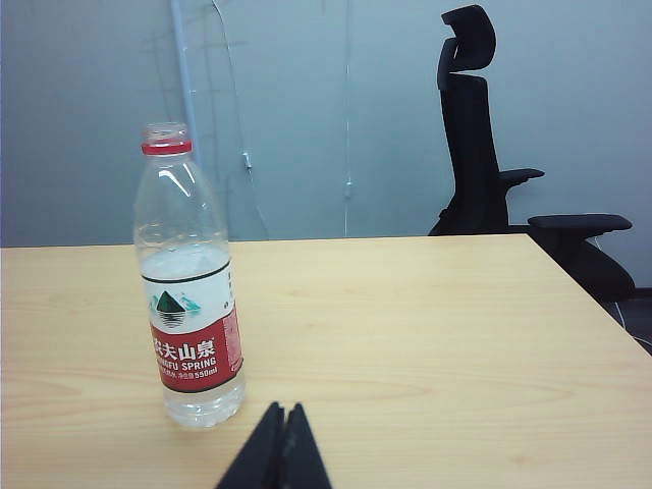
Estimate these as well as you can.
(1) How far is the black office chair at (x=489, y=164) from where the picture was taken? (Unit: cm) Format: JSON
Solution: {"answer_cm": 120.5}
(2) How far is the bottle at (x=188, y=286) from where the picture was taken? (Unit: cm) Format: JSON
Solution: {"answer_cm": 30.9}
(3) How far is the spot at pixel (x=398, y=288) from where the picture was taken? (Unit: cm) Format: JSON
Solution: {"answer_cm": 56.9}
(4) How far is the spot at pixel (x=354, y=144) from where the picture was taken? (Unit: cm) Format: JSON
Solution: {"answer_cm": 185.0}
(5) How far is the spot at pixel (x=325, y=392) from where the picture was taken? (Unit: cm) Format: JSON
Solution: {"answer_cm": 39.1}
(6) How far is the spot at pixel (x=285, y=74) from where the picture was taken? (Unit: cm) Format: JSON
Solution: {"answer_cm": 180.2}
